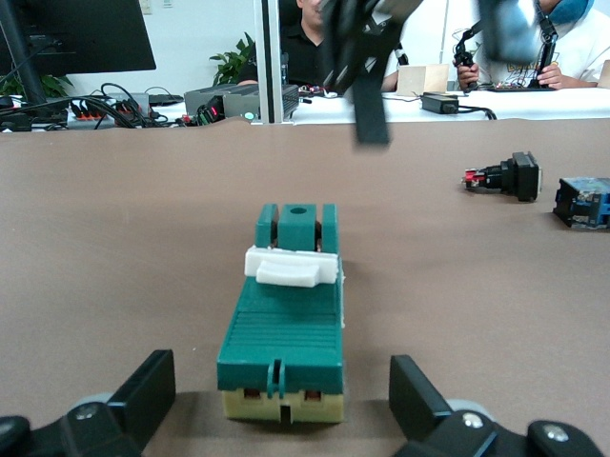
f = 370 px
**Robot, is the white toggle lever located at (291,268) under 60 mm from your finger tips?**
yep

